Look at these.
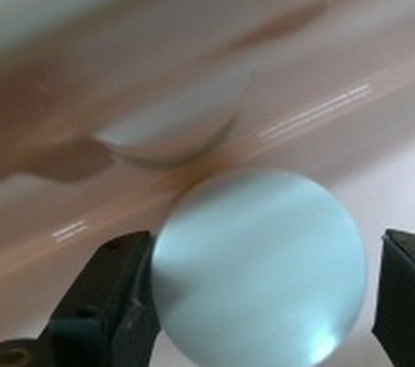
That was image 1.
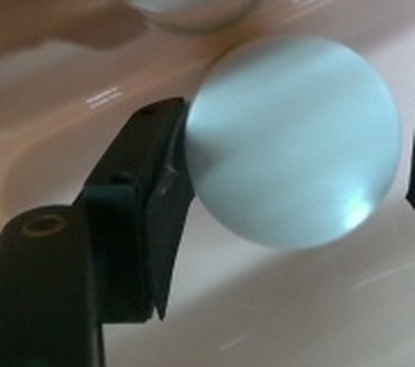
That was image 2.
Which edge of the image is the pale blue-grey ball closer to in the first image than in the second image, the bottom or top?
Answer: bottom
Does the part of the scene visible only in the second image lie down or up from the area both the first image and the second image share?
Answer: down
